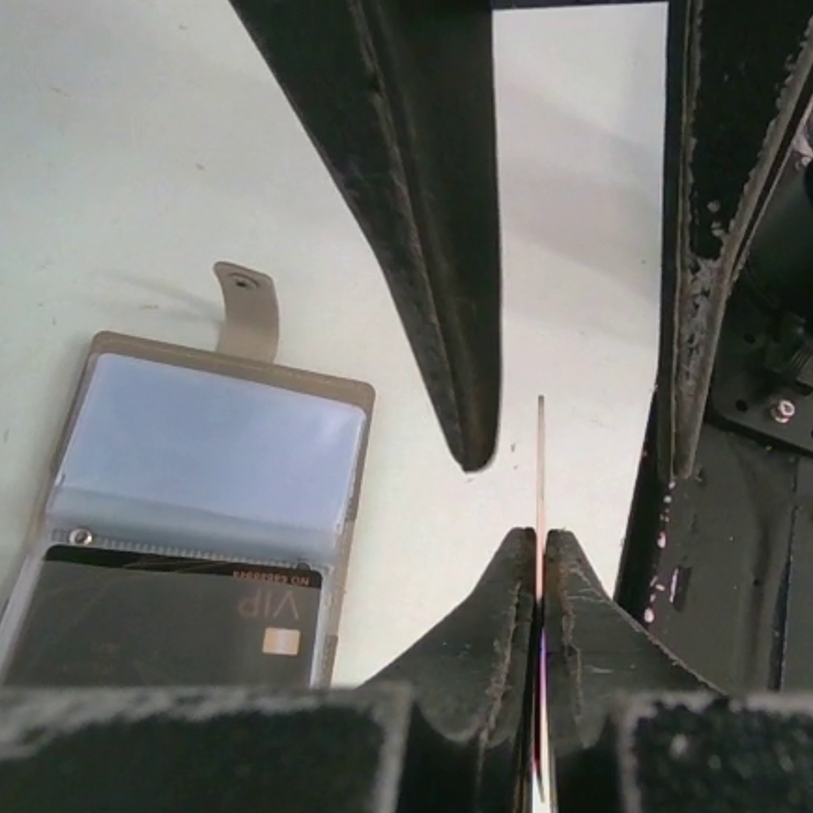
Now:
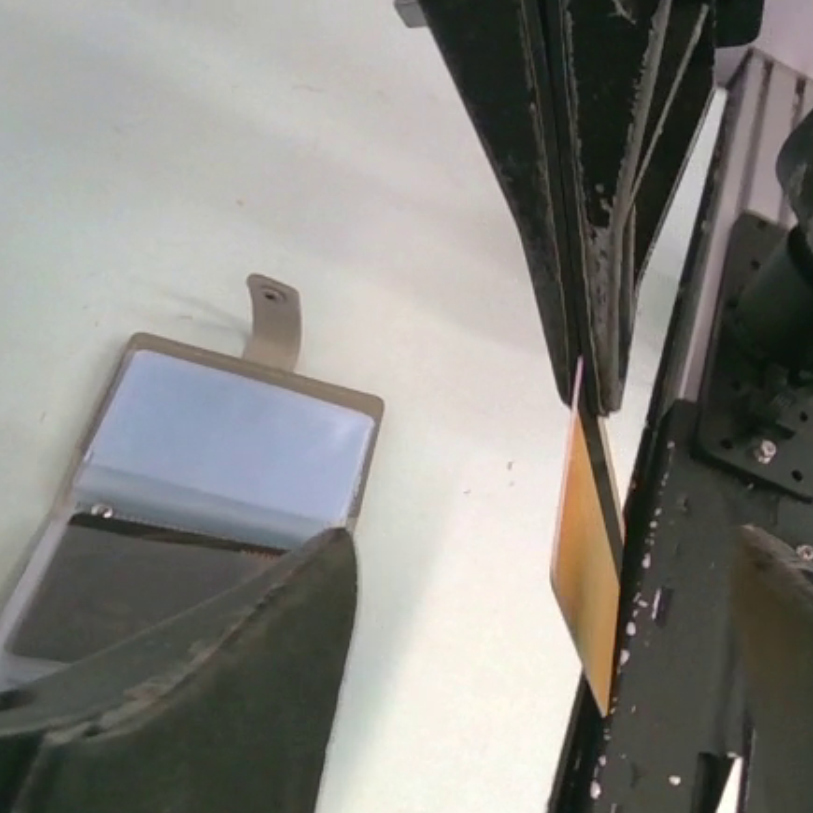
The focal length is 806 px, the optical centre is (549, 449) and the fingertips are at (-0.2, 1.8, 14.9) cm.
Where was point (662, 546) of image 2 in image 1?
[677, 523]
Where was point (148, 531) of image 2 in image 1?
[132, 559]
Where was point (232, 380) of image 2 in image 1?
[209, 380]
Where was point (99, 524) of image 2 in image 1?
[79, 556]
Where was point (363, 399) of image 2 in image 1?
[351, 387]
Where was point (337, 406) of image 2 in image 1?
[324, 399]
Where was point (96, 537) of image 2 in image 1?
[76, 571]
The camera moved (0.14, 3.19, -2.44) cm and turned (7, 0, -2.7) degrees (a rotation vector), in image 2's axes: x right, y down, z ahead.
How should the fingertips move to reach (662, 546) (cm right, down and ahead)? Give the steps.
Match in image 1: (677, 523)
Lens distortion: small
Without the rotation = (677, 523) rotated by (-7, 0, 2.7) degrees = (673, 630)
Disparity in y = 630 - 546 = 84 px
Pixels from centre = 630 - 449 = 181 px
Depth = (focal length × move down - pixels from centre × move ahead) / disparity = (806 × 3.19 - 181 × (-2.44)) / 84 = (2571.14 - (-441.64)) / 84 = 3012.78 / 84 = 35.9 cm
Right of the camera = (x - centre x) × depth / focal length = (662 - 549) × 35.9 / 806 = 5.0 cm
Down from the camera = (y - centre y) × depth / focal length = (546 - 449) × 35.9 / 806 = 4.3 cm
Offset = (right, down, depth) - fingertips = (5.0, 4.3, 35.9) - (-0.2, 1.8, 14.9) = (5.2, 2.5, 21.0) cm
Is that point where the fingertips would close? no
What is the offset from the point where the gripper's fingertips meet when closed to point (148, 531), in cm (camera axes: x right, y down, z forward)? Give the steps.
Match in image 1: (132, 559)
Lens distortion: small
Without the rotation = (132, 559) rotated by (-7, 0, 2.7) degrees = (115, 641)
Disparity in y = 641 - 531 = 110 px
Pixels from centre = 641 - 449 = 192 px
Depth = (focal length × move down - pixels from centre × move ahead) / disparity = (806 × 3.19 - 192 × (-2.44)) / 110 = (2571.14 - (-468.48)) / 110 = 3039.62 / 110 = 27.6 cm
Right of the camera ≈ -13.9 cm
Down from the camera ≈ 2.8 cm
Offset = (right, down, depth) - fingertips = (-13.9, 2.8, 27.6) - (-0.2, 1.8, 14.9) = (-13.7, 1.0, 12.7) cm
Is that point where the fingertips would close? no
